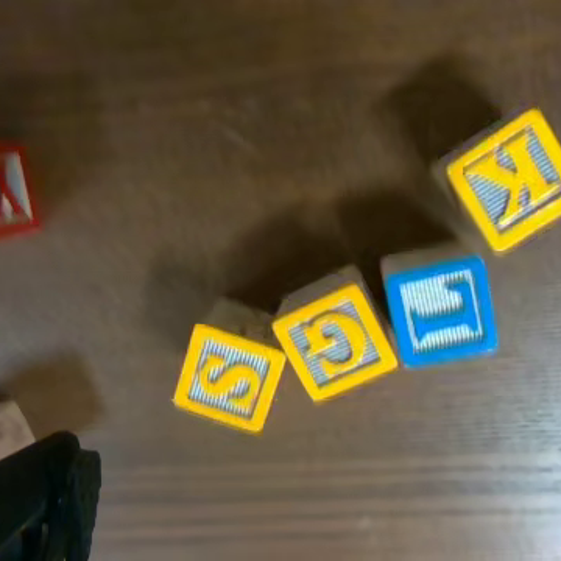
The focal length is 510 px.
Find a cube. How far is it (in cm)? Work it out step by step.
Location: (440, 303)
Opposite edges: (389, 314), (489, 296)
Span in the image = sqrt((489 - 389)**2 + (314 - 296)**2) = 102 px
Real span ~ 3.0 cm
Depth = focal length * real span / span in the image = 510 * 3.0 / 102 = 15.0 cm
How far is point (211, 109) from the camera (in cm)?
17.2
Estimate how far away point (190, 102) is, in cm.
17.1
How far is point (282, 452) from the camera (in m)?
0.201
